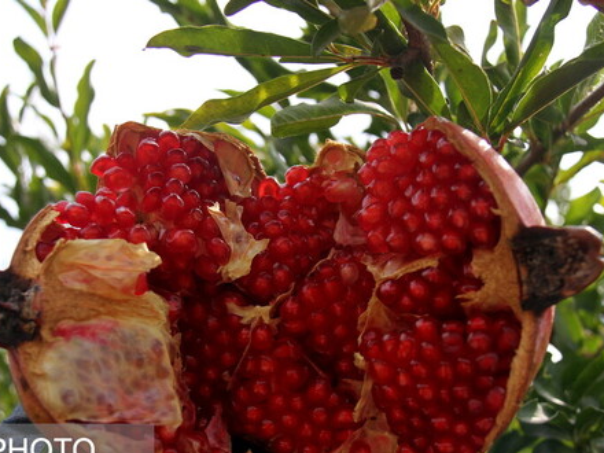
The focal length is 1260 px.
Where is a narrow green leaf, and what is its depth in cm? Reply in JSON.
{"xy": [228, 43], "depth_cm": 38.9}
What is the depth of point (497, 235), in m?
0.352
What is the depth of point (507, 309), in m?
0.354
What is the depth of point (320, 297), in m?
0.376
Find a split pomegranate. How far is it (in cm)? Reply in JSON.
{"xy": [286, 305], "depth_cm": 37.8}
